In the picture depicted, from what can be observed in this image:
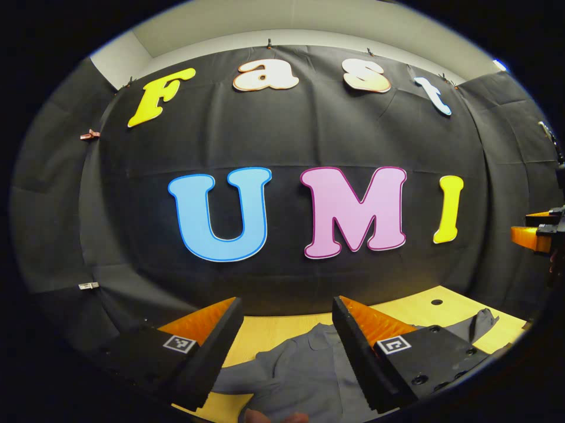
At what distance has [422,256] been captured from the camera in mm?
558

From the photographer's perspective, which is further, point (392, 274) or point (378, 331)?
point (392, 274)

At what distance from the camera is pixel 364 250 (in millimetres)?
557

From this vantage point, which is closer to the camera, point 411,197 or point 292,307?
point 411,197

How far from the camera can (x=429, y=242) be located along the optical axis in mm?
551

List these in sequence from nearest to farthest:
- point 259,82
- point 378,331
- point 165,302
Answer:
1. point 378,331
2. point 259,82
3. point 165,302

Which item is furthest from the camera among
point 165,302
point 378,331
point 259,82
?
point 165,302

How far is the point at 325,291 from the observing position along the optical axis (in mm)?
599

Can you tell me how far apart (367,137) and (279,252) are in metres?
0.51

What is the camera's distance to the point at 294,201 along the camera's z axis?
0.55 metres

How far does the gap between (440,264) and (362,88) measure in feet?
2.89

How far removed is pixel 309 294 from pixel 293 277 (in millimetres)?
109

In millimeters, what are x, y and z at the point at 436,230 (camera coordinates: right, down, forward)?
(597, 78, 545)

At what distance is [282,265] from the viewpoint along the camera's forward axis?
0.57m

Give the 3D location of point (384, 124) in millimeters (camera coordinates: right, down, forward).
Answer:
(353, -348, 522)

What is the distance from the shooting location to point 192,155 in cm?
52.8

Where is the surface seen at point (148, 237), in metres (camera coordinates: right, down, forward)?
(-0.484, 0.101, 0.548)

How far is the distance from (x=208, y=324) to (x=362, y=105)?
0.75 metres

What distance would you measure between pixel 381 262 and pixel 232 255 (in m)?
0.49

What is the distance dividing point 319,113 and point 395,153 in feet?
0.97

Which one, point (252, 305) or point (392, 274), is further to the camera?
point (252, 305)

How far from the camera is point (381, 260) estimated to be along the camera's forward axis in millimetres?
560

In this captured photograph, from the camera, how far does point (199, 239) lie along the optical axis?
0.55 m
